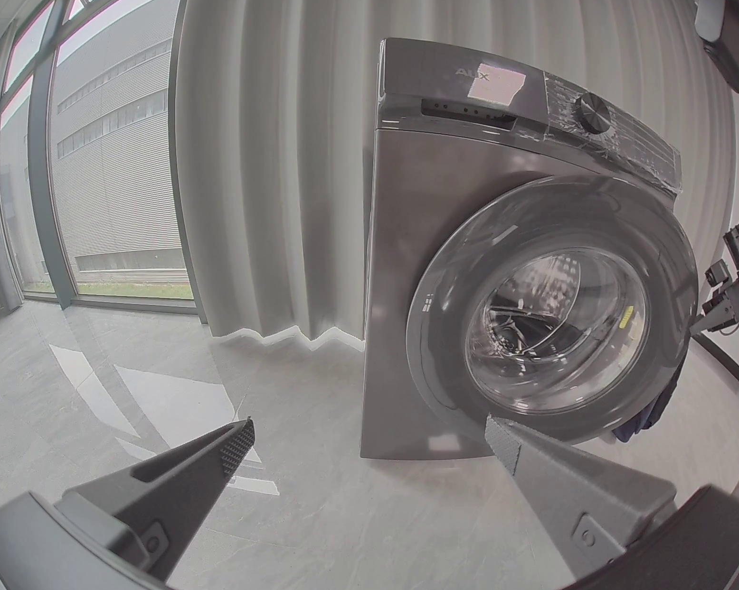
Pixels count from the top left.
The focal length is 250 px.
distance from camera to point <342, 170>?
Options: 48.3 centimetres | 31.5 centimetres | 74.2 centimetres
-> 74.2 centimetres
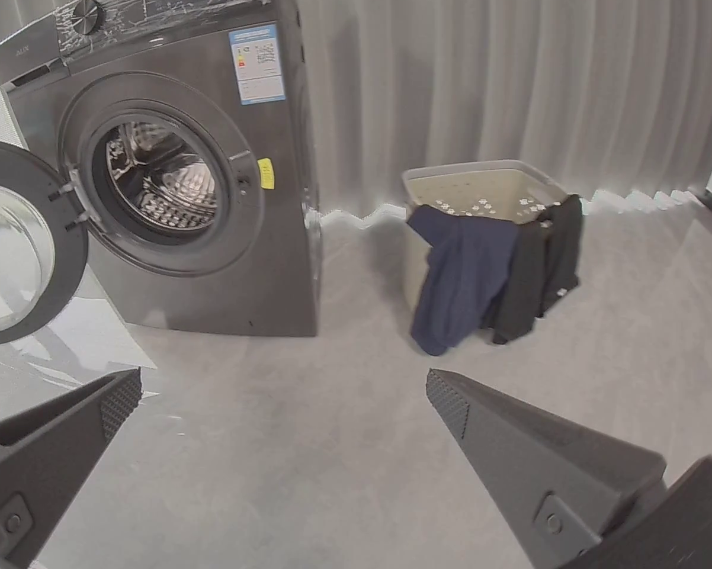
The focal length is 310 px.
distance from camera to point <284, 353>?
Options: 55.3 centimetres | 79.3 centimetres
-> 79.3 centimetres
